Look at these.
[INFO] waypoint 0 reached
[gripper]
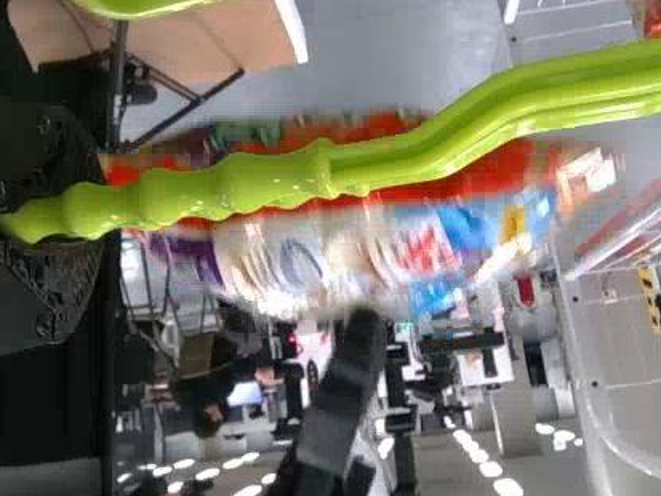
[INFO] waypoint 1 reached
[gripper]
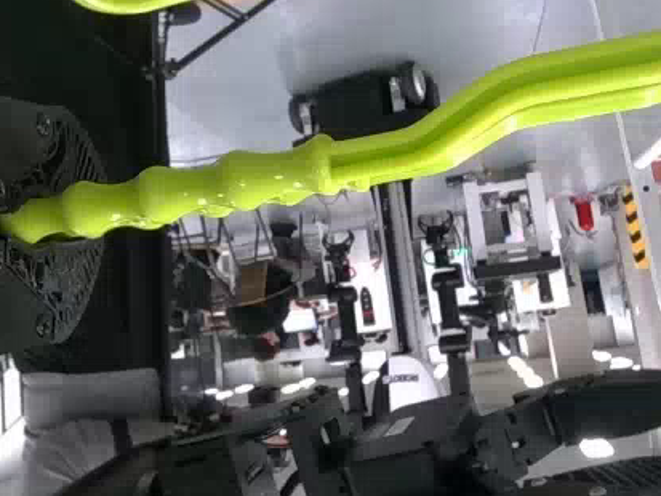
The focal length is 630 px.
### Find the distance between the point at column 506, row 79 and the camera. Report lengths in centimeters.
16 centimeters

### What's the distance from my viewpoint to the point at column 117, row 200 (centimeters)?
17 centimeters

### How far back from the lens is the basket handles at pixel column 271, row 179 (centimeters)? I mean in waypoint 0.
15 centimeters

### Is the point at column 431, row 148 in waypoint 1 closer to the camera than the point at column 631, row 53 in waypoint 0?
No

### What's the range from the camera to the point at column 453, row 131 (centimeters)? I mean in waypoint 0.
15 centimeters

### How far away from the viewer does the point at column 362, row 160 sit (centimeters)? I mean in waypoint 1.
17 centimeters

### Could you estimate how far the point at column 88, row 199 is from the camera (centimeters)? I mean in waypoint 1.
17 centimeters

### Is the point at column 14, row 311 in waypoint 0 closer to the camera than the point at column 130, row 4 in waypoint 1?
Yes

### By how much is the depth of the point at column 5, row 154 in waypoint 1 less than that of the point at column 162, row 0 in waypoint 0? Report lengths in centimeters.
19 centimeters

